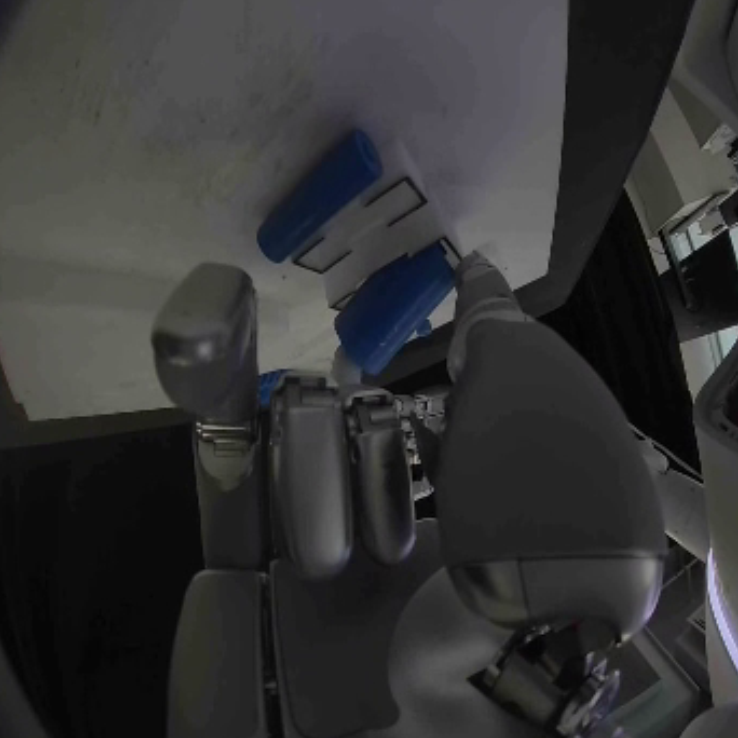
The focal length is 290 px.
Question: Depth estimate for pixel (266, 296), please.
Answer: Close to 6.4 inches.

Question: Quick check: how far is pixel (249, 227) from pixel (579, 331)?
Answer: Roughly 57.8 inches in a straight line.

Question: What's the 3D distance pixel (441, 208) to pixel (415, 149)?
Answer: 1.6 inches or so.

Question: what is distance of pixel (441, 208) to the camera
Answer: Approximately 5.1 inches.

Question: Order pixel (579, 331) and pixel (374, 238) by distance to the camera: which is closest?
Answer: Pixel (374, 238), by the look of it.

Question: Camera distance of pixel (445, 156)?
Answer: Maybe 3.9 inches.

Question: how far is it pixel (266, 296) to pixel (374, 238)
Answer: I'd say 3.0 inches.

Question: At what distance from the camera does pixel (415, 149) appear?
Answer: Roughly 3.7 inches from the viewpoint.

